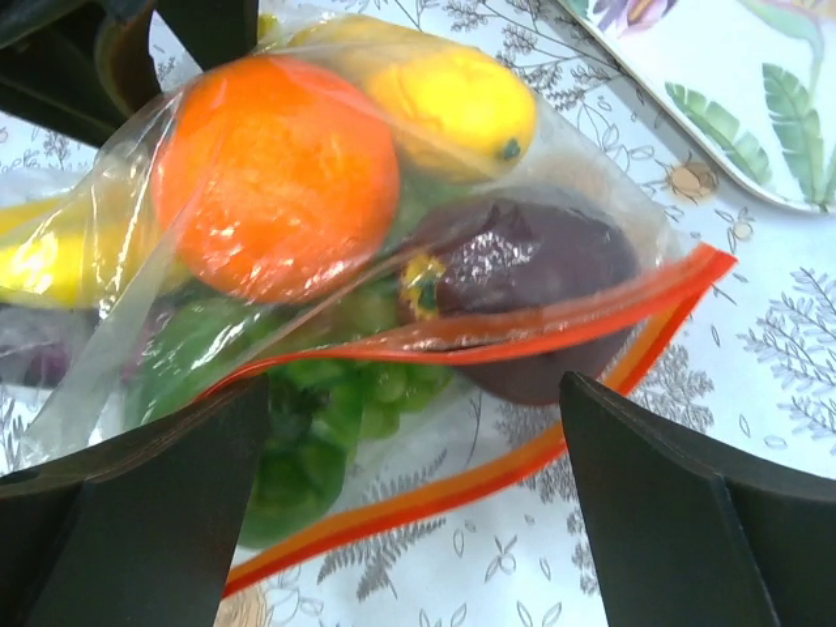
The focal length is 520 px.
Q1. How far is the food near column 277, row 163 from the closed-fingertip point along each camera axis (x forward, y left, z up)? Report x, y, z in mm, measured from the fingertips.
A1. (-1, 39, 64)

